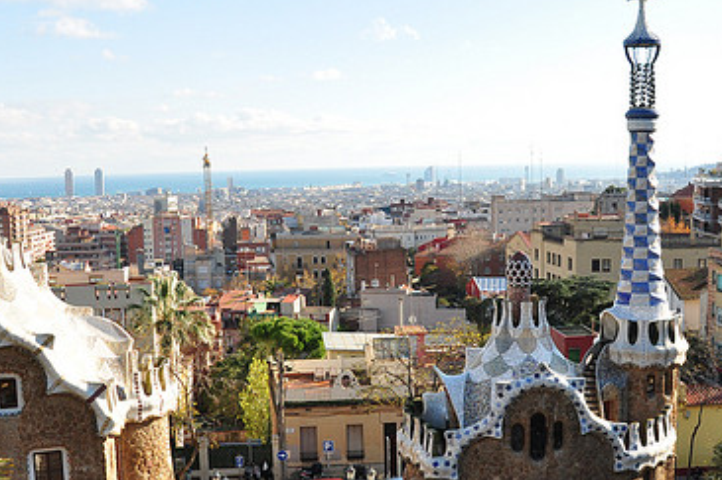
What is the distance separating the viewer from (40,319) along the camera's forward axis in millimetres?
26344

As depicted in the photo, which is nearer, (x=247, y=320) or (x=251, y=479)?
(x=251, y=479)

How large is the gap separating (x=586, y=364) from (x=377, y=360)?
53.3ft

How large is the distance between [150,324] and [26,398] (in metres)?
13.6

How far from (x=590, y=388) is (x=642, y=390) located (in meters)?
1.51

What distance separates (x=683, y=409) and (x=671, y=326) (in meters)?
11.0

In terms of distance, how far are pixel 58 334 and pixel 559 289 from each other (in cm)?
3999

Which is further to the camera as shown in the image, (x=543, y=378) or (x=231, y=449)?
(x=231, y=449)

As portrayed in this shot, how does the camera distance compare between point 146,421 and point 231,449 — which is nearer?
point 146,421

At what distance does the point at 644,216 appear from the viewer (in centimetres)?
2839

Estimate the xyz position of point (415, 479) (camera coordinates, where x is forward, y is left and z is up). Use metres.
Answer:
(26.70, -1.58, -6.94)

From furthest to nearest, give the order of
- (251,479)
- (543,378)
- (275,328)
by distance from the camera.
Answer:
(275,328) → (251,479) → (543,378)

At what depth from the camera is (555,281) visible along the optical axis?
206 ft

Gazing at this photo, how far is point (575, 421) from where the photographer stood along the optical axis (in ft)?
84.2

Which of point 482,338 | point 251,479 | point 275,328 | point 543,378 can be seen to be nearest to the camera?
point 543,378

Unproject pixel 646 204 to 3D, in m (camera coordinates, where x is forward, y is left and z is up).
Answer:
(28.36, -8.65, 1.06)

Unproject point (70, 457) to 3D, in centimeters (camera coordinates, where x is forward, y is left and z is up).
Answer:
(2549, 808, -603)

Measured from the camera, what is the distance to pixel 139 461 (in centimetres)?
2705

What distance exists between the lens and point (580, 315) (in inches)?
2294

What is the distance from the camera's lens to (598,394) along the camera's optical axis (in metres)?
28.2

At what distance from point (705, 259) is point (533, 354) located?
46.5 meters

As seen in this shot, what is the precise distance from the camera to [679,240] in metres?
69.8

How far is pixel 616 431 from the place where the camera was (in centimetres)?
2615
